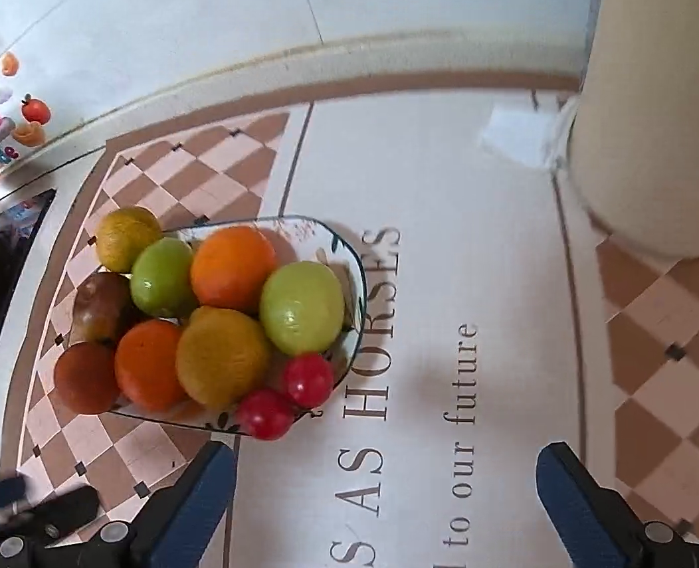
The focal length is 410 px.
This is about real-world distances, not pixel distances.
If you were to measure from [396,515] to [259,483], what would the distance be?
0.303 feet

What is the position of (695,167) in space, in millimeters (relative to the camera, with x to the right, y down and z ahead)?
(200, -78, 171)

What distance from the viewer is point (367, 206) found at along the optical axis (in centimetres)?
32.4

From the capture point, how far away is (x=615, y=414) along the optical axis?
20.6 cm

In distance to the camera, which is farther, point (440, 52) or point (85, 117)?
point (85, 117)

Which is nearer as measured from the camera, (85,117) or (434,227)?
(434,227)

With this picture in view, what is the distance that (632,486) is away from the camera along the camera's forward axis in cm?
18.2

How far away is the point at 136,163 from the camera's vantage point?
45.4 centimetres

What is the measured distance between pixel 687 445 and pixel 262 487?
284mm

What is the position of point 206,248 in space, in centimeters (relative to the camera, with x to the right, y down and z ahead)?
(-9.7, -2.5, 26.8)

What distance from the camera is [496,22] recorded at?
0.332 metres

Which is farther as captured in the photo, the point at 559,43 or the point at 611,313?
the point at 559,43

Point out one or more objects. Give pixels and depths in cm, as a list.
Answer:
- brown pear (100, 308): 27.1 cm
- cream cylindrical container (687, 109): 14.9 cm
- patterned plate (351, 262): 26.8 cm
- yellow pear (223, 356): 22.1 cm
- crumpled paper (514, 139): 31.2 cm
- yellow citrus (127, 238): 28.6 cm

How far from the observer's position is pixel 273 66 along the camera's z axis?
40.7cm

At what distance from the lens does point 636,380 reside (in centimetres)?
21.1

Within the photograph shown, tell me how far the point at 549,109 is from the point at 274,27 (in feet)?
0.951

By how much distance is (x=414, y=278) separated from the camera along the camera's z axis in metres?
0.284

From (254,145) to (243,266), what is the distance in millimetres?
193
